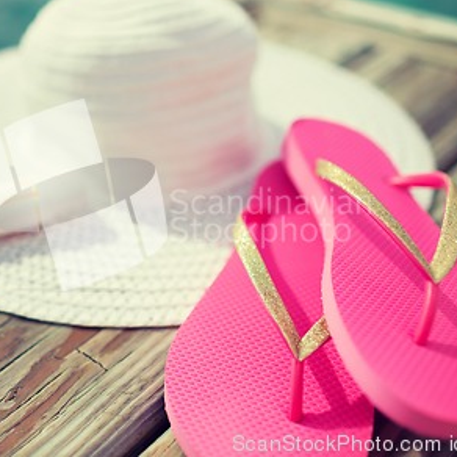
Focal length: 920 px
For the hat crown versus the pink flip flop seen at 409,291, the deeper object is the hat crown.
Side to side, the width of the flip flop sole seen at 257,354 is about 9.2 centimetres.
When the flip flop sole seen at 257,354 and the white sun hat seen at 140,111 are compared by camera distance, the farther is the white sun hat.
